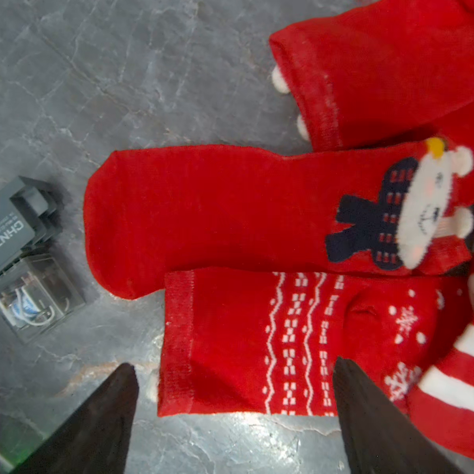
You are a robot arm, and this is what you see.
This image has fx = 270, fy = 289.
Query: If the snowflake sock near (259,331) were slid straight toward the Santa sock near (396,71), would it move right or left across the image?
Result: right
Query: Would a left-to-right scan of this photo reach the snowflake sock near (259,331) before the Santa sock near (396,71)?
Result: yes
